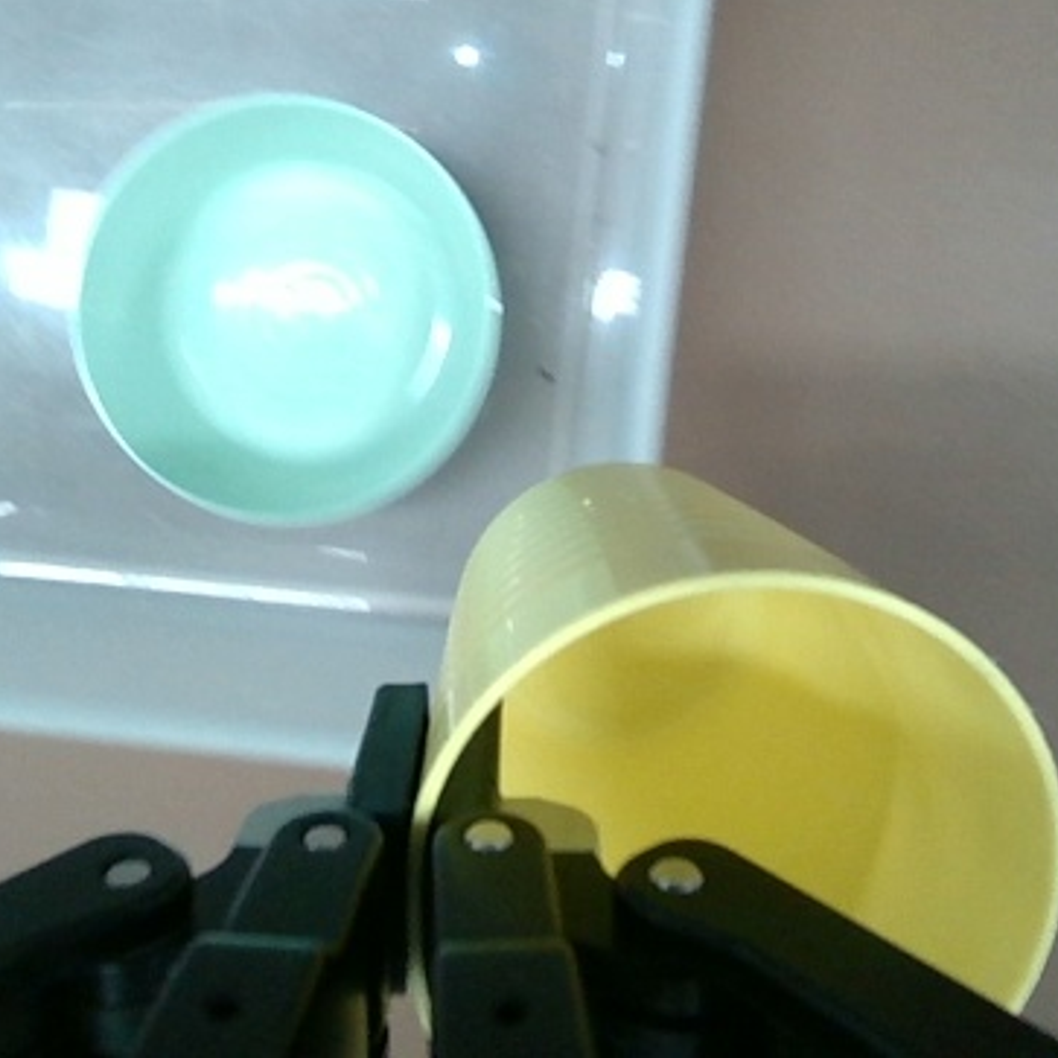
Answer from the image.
camera-nearest of the mint-green bowl and the yellow cup: the yellow cup
width of the mint-green bowl in scene: 12.5 centimeters
3D dist the yellow cup at 692,677 to the mint-green bowl at 292,292: 20.2 centimeters
